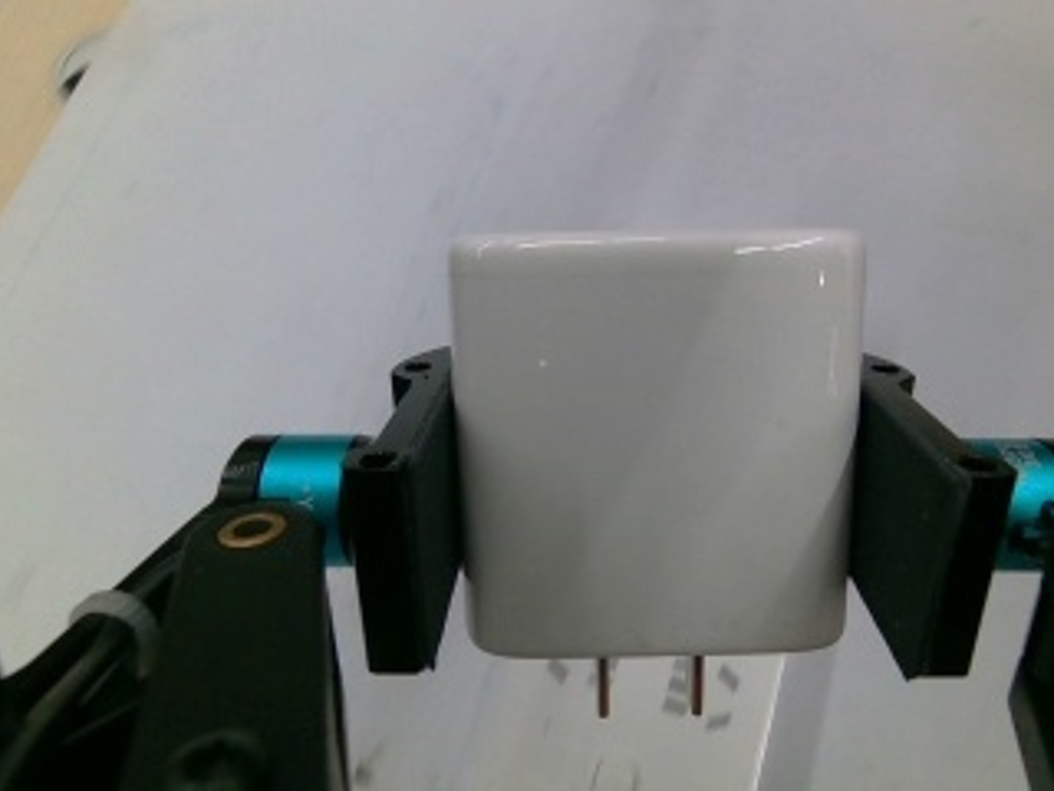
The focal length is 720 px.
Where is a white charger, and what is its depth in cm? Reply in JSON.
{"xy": [660, 347], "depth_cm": 8.0}
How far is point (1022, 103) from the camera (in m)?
0.324
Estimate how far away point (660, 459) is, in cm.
8.2
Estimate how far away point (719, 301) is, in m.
0.080
